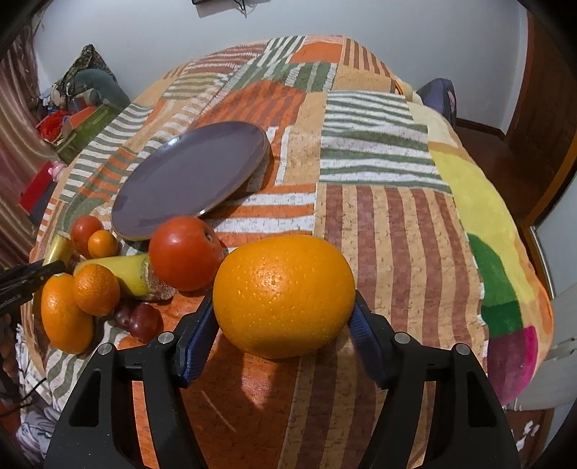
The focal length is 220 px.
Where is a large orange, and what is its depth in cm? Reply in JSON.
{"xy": [283, 293], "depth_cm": 7.7}
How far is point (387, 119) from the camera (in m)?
0.237
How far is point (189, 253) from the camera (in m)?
0.123
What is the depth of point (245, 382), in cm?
9.7
